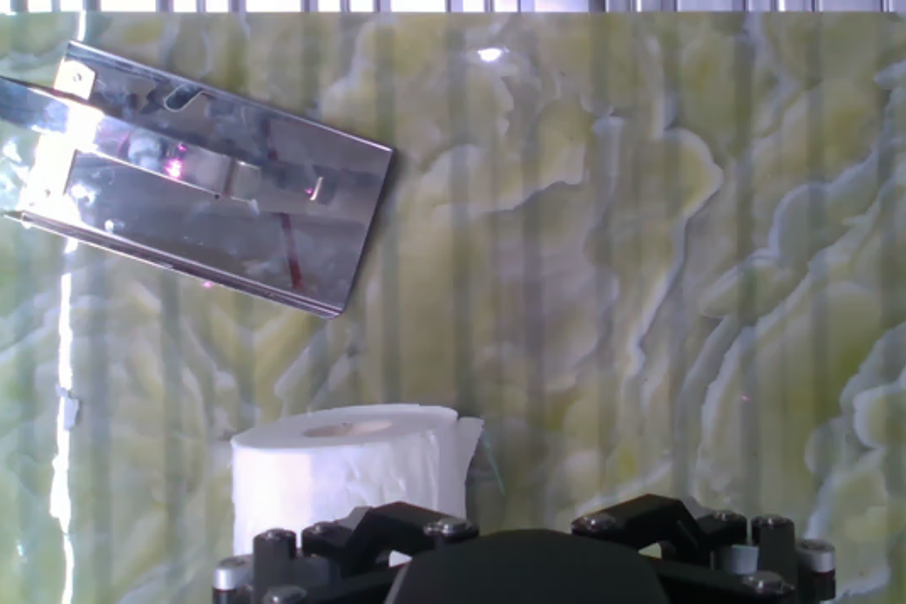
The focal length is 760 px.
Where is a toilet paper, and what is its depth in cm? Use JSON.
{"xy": [333, 461], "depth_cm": 32.6}
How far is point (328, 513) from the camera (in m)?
0.32
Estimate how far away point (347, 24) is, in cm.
42.5
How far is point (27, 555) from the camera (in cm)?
42.1
